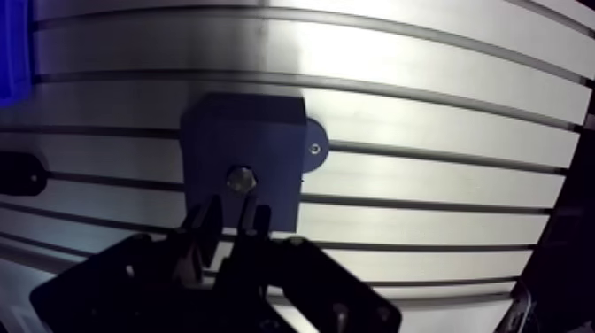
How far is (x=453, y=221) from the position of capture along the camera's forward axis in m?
0.305

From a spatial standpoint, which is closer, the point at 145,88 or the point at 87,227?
the point at 145,88

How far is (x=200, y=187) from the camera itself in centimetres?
20.9

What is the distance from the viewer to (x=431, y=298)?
35.4 centimetres

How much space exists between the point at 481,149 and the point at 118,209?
1.135 feet

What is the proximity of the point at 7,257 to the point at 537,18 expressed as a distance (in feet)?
2.150

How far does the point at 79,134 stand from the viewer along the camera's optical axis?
10.47 inches

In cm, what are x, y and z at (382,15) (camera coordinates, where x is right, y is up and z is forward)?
(6.5, 11.8, 22.5)

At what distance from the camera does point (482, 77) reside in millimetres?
242

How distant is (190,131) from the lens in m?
0.191

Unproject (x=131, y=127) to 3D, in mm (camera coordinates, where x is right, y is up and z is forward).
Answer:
(-142, 42, 270)

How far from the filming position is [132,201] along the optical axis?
0.296 m

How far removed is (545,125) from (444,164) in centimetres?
12.1

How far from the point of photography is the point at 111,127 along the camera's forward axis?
10.60 inches

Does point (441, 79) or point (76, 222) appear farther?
point (76, 222)

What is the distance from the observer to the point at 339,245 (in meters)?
0.322

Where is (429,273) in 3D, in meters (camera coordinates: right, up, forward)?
(0.146, -0.105, 0.335)

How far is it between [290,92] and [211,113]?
0.075m

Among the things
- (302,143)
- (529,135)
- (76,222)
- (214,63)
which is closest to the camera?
(302,143)

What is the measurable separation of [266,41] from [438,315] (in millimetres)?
346

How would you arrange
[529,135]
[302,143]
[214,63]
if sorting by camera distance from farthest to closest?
[529,135] → [214,63] → [302,143]

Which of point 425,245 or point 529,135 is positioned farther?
point 425,245

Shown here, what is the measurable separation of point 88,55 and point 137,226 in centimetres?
17.2
